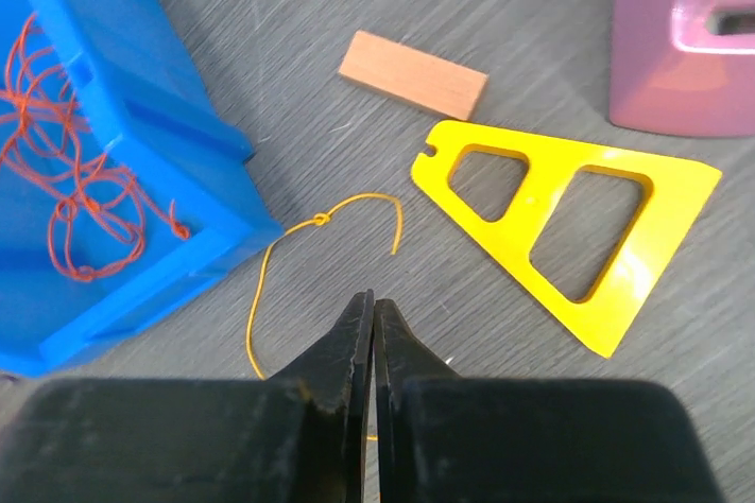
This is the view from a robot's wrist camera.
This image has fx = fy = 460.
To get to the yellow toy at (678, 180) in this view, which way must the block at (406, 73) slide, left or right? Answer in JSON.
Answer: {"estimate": "right"}
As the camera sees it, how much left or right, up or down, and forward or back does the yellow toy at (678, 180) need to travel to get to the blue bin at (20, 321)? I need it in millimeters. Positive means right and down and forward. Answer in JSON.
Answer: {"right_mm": -319, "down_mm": 67, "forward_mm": 38}
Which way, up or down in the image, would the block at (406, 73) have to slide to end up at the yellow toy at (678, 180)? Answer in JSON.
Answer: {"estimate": "down"}
